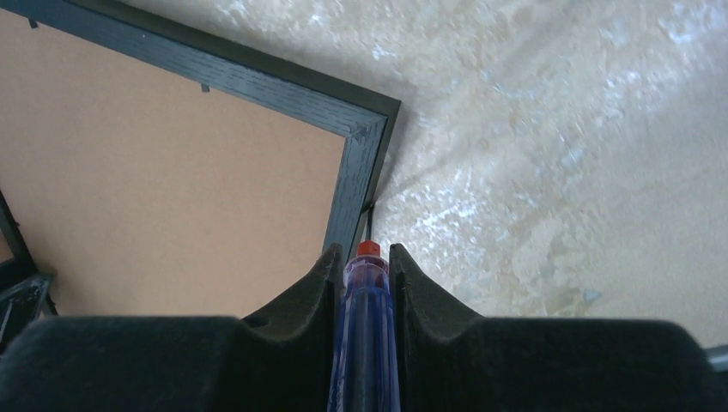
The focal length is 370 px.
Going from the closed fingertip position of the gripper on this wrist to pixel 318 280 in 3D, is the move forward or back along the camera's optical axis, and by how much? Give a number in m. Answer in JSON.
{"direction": "back", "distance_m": 0.048}

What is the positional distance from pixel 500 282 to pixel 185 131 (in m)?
0.22

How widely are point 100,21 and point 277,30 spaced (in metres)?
0.10

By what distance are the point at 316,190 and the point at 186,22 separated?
12.0 centimetres

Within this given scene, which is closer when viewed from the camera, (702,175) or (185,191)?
(702,175)

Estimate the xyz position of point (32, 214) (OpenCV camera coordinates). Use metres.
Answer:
(-0.319, 0.002, 0.347)

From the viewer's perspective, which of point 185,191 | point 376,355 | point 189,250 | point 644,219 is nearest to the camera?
point 376,355

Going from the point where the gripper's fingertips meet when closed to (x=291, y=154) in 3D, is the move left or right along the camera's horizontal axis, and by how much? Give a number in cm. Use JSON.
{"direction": "left", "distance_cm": 4.6}

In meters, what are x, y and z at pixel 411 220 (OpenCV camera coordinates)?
(0.025, 0.005, 0.233)

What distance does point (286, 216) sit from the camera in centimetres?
24.9

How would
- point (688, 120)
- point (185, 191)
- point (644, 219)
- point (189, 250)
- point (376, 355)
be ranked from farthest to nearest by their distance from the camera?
point (189, 250) > point (185, 191) > point (644, 219) > point (688, 120) > point (376, 355)

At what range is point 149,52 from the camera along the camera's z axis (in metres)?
0.20

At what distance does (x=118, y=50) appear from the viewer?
0.663 ft

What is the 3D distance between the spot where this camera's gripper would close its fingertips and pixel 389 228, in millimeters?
94

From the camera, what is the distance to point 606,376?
0.03m

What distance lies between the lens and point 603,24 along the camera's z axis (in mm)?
149

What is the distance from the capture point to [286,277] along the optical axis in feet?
0.92

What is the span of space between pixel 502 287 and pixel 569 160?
0.307 feet

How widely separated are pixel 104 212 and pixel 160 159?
10.2 cm

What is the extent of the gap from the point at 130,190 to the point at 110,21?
129 millimetres

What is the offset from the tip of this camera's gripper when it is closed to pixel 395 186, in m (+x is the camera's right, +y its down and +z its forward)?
(0.016, -0.030, 0.074)

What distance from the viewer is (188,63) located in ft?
0.64

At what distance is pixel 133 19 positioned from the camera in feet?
0.66

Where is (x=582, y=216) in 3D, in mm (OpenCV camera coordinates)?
(112, 2, 196)

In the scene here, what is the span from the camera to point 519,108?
17.7 centimetres

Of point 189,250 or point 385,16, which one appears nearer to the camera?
point 385,16

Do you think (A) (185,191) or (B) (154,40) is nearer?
(B) (154,40)
